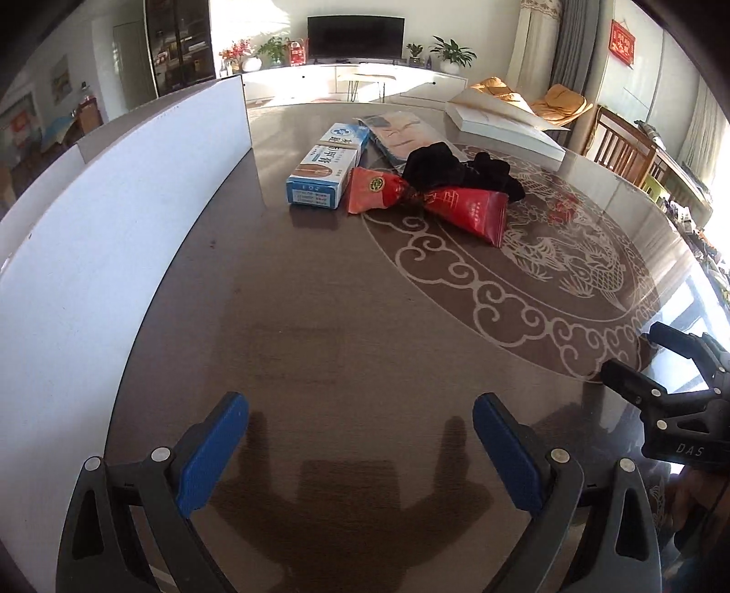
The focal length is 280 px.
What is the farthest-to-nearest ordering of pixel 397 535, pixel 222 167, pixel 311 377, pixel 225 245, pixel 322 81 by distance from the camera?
1. pixel 322 81
2. pixel 222 167
3. pixel 225 245
4. pixel 311 377
5. pixel 397 535

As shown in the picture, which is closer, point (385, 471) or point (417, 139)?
point (385, 471)

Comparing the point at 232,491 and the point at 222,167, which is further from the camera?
the point at 222,167

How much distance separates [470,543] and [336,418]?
92 mm

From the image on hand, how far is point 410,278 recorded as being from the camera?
0.580 feet

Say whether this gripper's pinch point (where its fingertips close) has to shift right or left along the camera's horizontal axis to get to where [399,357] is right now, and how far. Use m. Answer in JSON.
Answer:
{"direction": "right", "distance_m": 0.022}

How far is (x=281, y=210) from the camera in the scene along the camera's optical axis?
0.21 m

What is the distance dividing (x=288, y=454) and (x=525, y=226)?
0.857 ft

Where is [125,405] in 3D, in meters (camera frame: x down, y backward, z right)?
(0.053, -0.118, -0.138)

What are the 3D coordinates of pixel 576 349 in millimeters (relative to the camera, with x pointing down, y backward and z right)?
(22, -150, 150)

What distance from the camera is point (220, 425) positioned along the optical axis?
0.09 m

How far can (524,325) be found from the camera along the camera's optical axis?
0.16m

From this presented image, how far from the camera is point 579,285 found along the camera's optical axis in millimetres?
184

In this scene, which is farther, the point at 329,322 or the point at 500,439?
the point at 329,322

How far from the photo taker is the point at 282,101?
1982 millimetres

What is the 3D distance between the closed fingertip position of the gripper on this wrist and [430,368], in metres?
0.04

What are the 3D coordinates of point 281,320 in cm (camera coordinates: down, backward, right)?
(0.3, -15.6, -4.3)

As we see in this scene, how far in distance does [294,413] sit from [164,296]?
0.13 m

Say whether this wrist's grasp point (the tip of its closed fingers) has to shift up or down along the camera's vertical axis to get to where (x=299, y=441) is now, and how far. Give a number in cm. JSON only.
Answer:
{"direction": "down", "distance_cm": 2.3}

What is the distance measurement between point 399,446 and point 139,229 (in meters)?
0.20

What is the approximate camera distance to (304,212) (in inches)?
8.36

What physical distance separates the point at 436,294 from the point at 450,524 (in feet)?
0.43

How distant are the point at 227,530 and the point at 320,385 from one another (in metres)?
0.09

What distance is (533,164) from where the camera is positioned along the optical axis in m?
0.32

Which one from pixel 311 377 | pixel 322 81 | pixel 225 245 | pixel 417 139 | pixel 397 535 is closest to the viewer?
pixel 397 535

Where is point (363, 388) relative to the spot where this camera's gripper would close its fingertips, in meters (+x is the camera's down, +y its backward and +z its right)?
(0.001, -0.005, 0.003)

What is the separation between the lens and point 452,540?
3.69 inches
